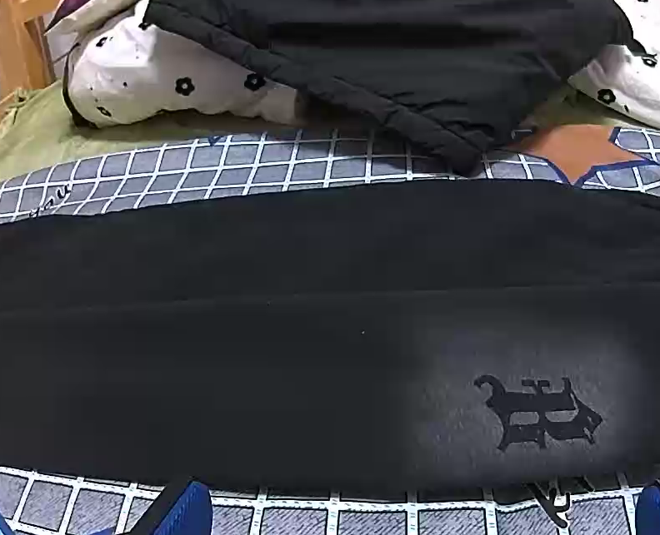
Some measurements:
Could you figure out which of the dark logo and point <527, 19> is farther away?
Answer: point <527, 19>
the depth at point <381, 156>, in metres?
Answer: around 0.549 m
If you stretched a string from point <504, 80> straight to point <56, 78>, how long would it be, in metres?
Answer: around 1.089 m
